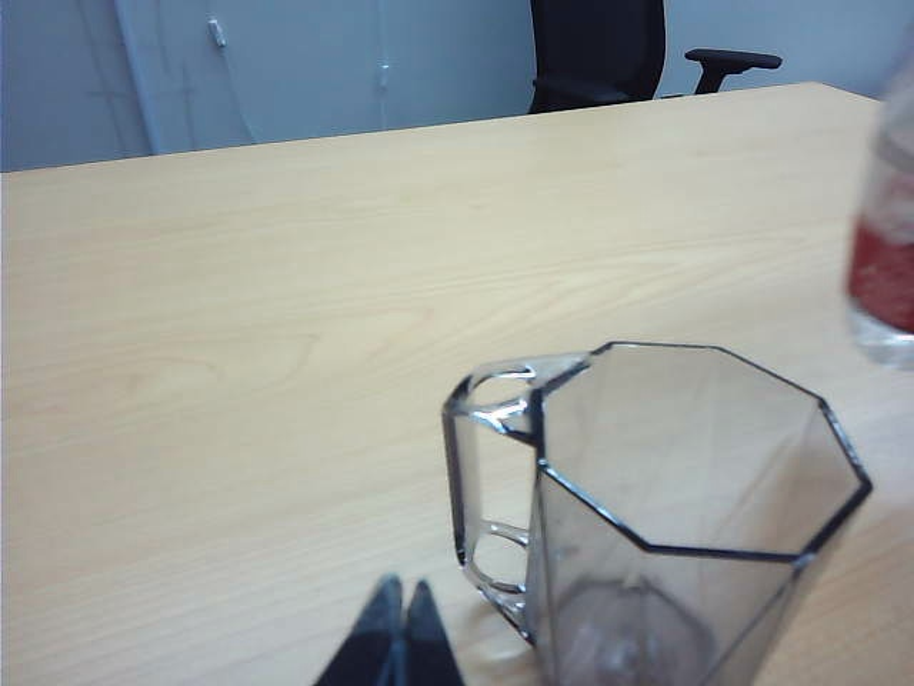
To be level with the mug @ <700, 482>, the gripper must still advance 4.0 inches.
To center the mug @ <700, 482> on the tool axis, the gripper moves 3.3 inches to the right and 2.5 inches down.
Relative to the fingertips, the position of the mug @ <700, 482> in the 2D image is higher.
